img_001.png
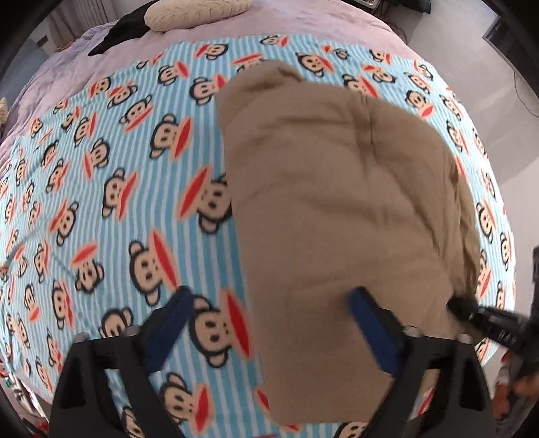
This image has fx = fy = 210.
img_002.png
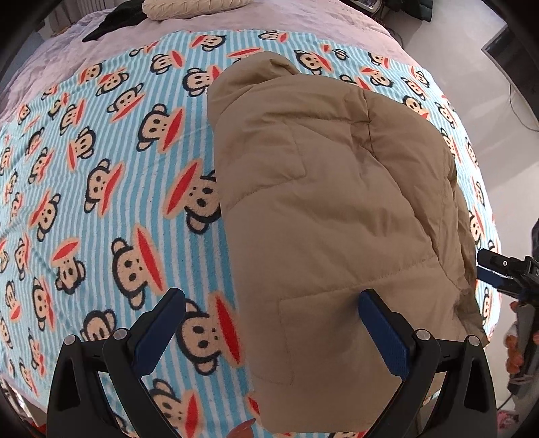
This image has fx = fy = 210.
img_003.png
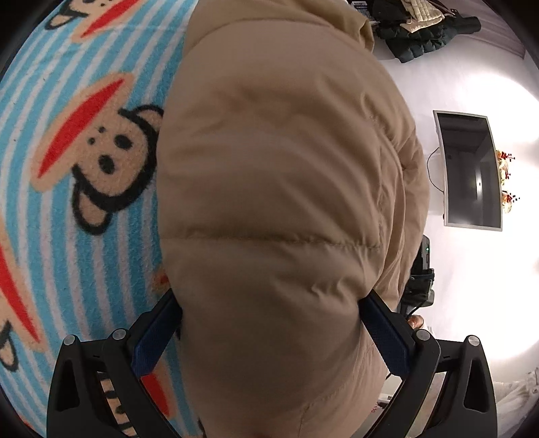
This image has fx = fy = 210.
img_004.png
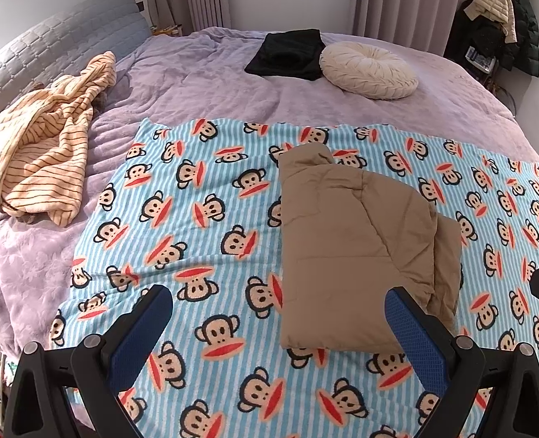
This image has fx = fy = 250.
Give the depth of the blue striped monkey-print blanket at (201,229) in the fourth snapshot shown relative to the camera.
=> It's roughly 0.493 meters from the lens.
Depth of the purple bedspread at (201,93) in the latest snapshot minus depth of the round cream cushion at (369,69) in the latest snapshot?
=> The purple bedspread at (201,93) in the latest snapshot is 0.138 meters farther back.
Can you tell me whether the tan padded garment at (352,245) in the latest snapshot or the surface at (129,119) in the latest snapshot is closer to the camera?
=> The tan padded garment at (352,245) in the latest snapshot is closer to the camera.
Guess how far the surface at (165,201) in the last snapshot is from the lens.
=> It's about 0.522 meters away.
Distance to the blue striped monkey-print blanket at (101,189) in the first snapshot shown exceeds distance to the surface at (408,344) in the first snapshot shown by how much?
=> Around 0.177 meters, I think.
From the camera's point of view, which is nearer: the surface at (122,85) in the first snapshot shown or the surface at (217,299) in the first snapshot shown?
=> The surface at (217,299) in the first snapshot shown is in front.
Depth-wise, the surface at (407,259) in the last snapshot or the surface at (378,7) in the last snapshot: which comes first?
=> The surface at (407,259) in the last snapshot sits closer.
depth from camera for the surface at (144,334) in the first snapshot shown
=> It's 0.061 meters away.
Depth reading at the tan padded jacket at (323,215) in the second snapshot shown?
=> 0.118 meters.
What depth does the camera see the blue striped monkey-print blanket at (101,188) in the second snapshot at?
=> Maybe 0.202 meters.
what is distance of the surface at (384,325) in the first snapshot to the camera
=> It's roughly 0.072 meters from the lens.
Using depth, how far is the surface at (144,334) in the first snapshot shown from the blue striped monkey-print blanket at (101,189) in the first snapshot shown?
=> Approximately 0.291 meters.
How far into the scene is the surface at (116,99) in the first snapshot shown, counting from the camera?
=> Its depth is about 0.273 meters.
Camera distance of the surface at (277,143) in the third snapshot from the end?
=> 0.130 meters or so.
